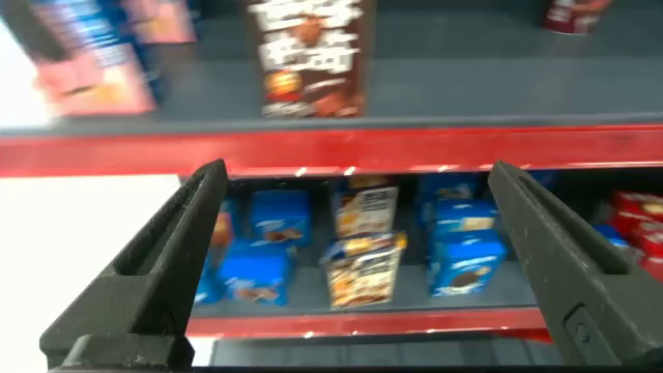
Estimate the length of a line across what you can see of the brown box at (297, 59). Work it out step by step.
Physical size ~ 9.3 cm
Edge pixels: (259, 59), (364, 59)
Size in the image = 364 - 259 = 105 px
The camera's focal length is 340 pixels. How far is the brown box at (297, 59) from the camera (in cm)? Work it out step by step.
Distance = focal length * physical size / size in the image = 340 * 9.3 / 105 = 30.1 cm
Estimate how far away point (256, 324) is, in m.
0.640
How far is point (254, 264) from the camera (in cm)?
62.0
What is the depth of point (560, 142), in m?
0.308
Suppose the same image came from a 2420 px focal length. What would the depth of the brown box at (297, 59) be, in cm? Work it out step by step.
Distance = focal length * physical size / size in the image = 2420 * 9.3 / 105 = 214.3 cm
